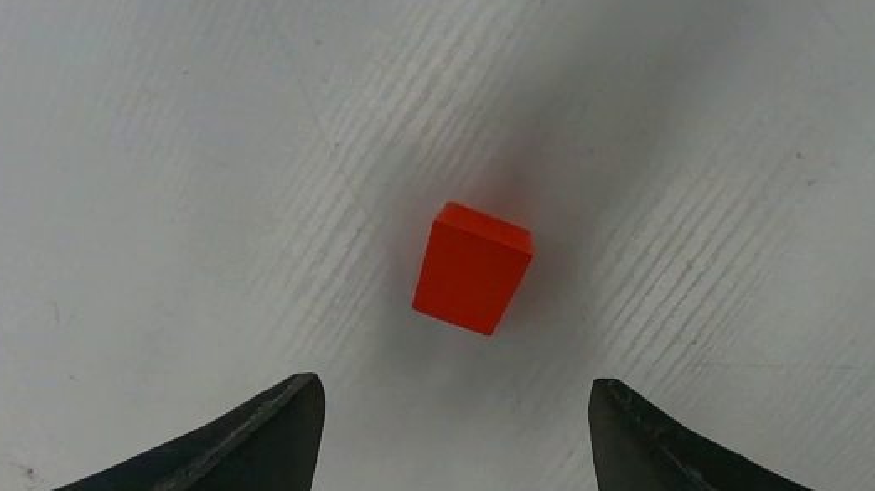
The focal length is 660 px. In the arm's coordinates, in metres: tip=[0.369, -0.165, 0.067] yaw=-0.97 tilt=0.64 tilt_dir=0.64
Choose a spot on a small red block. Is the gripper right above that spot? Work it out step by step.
Small red block: pixel (480, 255)
Spot straight below the gripper: (466, 334)
Gap right in the picture: about 0.004 m
Gap up in the picture: about 0.027 m
Picture right, in the arm's axes = (cos(yaw), sin(yaw)) = (cos(-0.97), sin(-0.97)) = (0.565, -0.825)
Picture up, in the arm's axes = (-sin(yaw), cos(yaw)) = (0.825, 0.565)
Move = gap right * picture right + gap up * picture up = 0.004 * (0.565, -0.825) + 0.027 * (0.825, 0.565) = (0.025, 0.012) m
Goal = tip + move = (0.369, -0.165) + (0.025, 0.012) = (0.394, -0.153) m
Distance to move = sqrt(0.025^2 + 0.012^2) = 0.028 m
Lined up (within 0.02 m)? 0.028 >= 0.02, so no
